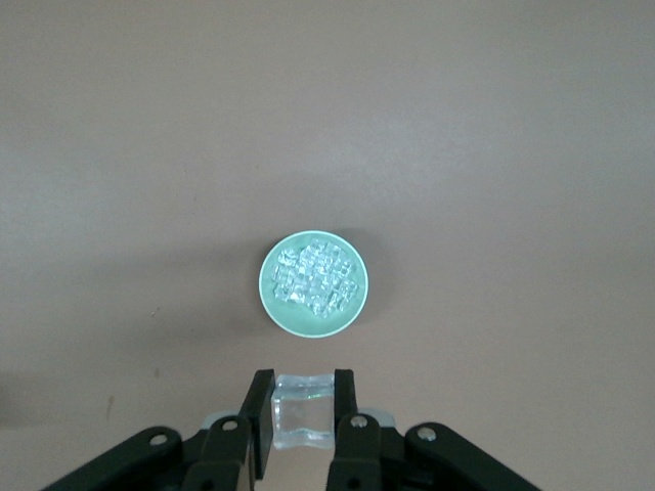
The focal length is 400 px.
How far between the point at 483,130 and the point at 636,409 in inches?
18.31

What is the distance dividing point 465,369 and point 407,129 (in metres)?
0.344

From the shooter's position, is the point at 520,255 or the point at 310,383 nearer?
the point at 310,383

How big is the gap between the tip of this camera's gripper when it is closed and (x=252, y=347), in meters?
0.408

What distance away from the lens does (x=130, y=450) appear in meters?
0.103

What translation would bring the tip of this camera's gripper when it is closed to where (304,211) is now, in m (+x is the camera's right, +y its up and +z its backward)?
(-0.023, 0.108, -0.365)

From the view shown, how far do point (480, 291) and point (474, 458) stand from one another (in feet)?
1.579

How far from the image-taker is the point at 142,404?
56.0 centimetres

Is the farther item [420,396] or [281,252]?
[420,396]

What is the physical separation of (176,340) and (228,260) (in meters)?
0.136

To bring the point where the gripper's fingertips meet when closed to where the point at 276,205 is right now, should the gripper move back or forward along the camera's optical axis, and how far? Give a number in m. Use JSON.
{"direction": "forward", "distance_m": 0.364}

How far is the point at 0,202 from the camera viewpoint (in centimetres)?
52.1

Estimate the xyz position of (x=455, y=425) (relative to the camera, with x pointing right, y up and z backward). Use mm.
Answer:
(183, -259, -572)

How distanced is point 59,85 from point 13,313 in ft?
1.032

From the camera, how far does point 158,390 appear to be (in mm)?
558

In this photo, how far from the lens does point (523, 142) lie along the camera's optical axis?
0.522 meters

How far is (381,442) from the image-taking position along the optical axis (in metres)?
0.111

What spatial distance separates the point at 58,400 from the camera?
557 millimetres

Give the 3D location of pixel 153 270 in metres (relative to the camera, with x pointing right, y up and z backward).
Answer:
(-0.240, -0.032, -0.536)

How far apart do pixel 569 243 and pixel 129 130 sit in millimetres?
609

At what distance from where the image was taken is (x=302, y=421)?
0.499ft

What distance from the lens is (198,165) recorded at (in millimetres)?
519

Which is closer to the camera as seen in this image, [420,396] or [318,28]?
[318,28]

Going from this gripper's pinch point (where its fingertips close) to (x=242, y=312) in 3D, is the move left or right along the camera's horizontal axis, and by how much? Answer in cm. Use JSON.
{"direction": "left", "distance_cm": 11.0}

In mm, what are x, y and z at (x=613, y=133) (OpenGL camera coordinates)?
(378, 151, -522)

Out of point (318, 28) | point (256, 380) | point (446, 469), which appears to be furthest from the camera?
point (318, 28)

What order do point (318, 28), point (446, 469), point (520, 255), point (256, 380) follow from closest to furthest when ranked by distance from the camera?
point (446, 469) < point (256, 380) < point (318, 28) < point (520, 255)
